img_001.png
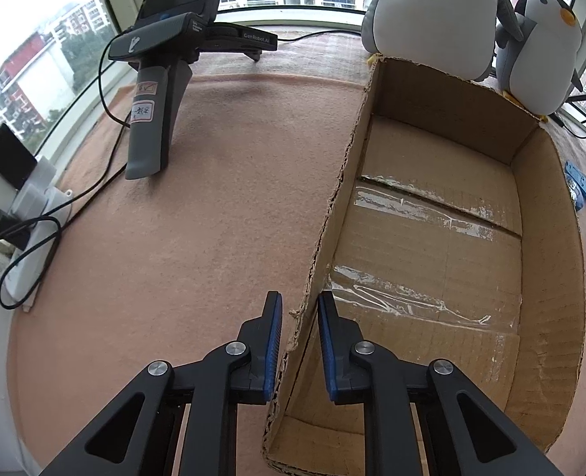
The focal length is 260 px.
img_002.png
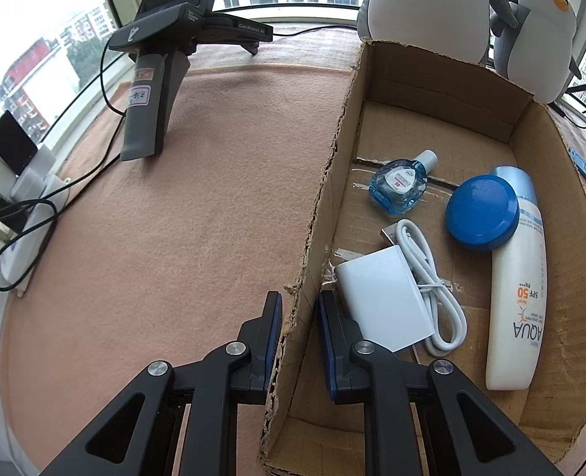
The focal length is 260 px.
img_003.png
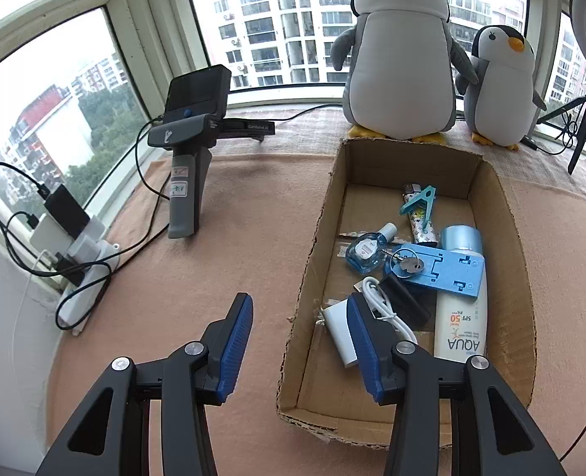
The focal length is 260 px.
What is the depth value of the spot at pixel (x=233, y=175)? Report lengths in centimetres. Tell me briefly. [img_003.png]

33 centimetres from the camera.

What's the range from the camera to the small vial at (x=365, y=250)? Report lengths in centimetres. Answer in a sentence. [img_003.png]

I'd say 22 centimetres.

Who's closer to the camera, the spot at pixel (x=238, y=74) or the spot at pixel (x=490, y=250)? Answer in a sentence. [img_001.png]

It looks like the spot at pixel (x=490, y=250) is nearer.

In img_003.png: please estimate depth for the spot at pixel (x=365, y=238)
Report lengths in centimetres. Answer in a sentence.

It's 23 centimetres away.

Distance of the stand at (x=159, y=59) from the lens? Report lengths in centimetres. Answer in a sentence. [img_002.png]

Its depth is about 15 centimetres.

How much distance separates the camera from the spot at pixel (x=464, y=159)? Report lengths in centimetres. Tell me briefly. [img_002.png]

Looks like 17 centimetres.

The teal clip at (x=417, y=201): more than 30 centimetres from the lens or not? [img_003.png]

no

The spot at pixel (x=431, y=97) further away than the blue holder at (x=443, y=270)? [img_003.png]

yes

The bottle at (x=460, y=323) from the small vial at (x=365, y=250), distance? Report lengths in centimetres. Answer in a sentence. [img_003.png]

It comes to 11 centimetres.

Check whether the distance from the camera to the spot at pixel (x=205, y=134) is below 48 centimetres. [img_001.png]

yes

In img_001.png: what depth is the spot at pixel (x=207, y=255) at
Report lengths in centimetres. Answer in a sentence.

It's roughly 16 centimetres from the lens.

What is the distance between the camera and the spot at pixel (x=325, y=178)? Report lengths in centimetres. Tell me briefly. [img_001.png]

Depth: 18 centimetres.

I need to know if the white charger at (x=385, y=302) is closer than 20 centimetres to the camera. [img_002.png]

yes

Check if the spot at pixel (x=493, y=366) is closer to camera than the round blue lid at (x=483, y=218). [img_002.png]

yes

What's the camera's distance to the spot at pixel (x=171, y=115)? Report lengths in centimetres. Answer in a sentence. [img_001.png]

Its depth is about 17 centimetres.

